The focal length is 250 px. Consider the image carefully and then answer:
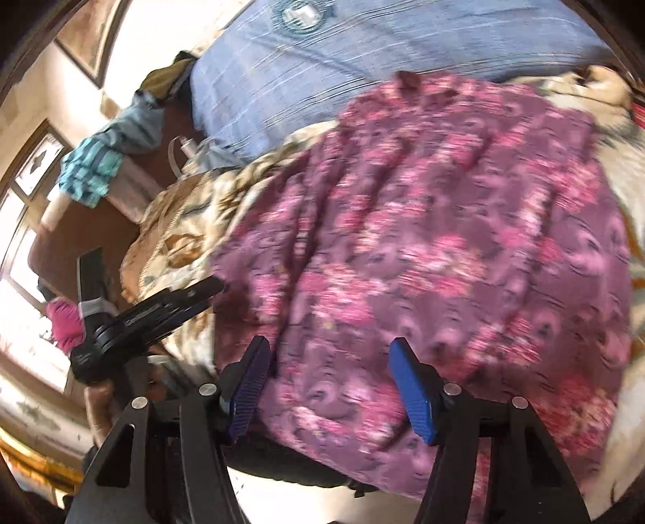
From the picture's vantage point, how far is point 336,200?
0.26 metres

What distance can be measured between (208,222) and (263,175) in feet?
0.52

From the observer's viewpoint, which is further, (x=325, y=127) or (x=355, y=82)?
(x=325, y=127)

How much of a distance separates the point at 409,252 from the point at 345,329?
8.1cm

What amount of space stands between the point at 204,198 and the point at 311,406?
1.776ft

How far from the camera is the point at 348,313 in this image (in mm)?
203

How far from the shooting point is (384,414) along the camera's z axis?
0.14 metres

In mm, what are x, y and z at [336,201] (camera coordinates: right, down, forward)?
(10, -81, 265)

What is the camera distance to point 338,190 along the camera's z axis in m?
0.27

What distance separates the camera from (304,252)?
0.24 meters

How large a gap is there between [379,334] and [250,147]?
0.61 m

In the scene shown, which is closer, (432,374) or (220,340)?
(432,374)

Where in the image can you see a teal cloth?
(93,161)

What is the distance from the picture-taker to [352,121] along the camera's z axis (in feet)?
1.15

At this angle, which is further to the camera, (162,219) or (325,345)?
(162,219)

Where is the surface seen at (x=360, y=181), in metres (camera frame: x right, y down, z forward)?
(0.038, -0.102, 0.255)

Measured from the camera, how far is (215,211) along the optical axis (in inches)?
19.12

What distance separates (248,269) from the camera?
0.801 feet
